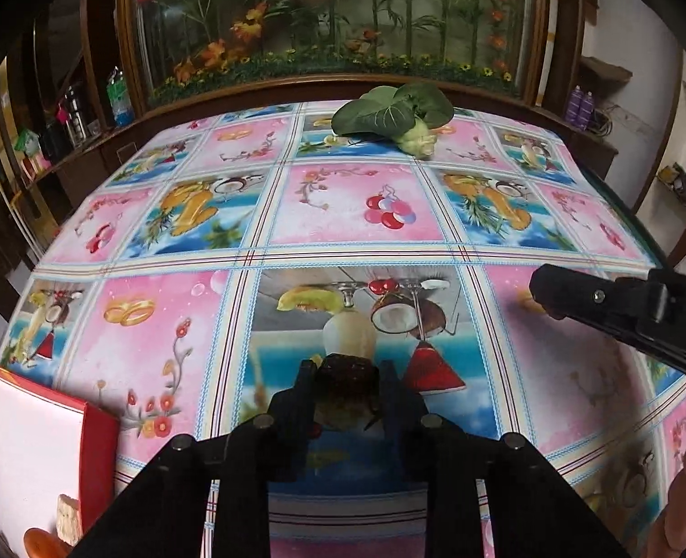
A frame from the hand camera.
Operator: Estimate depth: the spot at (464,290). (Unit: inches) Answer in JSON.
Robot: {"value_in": 6.2}
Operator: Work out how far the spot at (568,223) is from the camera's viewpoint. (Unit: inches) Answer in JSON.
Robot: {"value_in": 8.6}
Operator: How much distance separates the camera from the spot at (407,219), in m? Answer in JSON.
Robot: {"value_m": 0.204}
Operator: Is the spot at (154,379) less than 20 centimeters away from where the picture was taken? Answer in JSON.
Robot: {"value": true}
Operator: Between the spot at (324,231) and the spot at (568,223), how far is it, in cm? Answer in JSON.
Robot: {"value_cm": 25.2}
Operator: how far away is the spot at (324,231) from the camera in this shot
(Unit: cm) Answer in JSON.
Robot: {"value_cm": 19.6}
